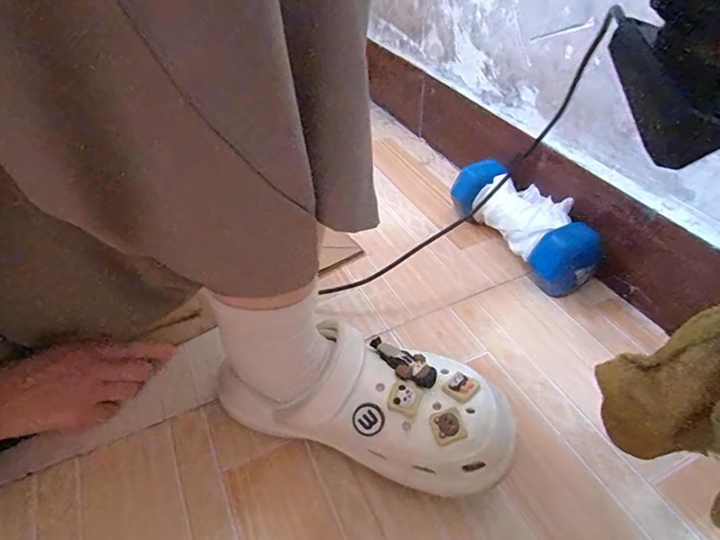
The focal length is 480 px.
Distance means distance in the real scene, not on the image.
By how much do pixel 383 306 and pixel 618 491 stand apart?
0.261 metres

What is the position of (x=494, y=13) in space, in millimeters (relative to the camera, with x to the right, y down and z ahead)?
(157, -300, 559)

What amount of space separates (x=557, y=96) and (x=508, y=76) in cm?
8.2

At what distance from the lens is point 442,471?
1.067 feet

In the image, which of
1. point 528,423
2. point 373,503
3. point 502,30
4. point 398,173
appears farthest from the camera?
point 398,173

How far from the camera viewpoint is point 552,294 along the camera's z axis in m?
0.514

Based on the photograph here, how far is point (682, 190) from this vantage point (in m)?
0.423

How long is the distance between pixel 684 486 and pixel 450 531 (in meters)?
0.181

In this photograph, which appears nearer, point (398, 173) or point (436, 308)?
point (436, 308)

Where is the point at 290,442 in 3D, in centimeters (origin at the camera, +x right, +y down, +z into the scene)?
(-5.8, 14.5, 40.0)

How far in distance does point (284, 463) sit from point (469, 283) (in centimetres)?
27.4

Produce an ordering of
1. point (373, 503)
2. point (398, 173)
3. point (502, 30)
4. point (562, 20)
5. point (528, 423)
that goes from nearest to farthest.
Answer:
point (373, 503) → point (528, 423) → point (562, 20) → point (502, 30) → point (398, 173)

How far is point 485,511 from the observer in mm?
356

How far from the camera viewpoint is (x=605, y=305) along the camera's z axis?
49.9 centimetres

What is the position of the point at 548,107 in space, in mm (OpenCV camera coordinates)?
(209, -180, 530)

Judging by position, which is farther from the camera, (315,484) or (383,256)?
(383,256)

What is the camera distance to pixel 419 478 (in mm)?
337

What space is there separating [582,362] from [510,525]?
0.561 ft

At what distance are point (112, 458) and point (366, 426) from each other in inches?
8.91

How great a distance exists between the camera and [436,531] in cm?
34.9

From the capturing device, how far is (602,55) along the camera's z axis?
17.84 inches

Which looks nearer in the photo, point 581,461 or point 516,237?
point 581,461

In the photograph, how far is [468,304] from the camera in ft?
1.676
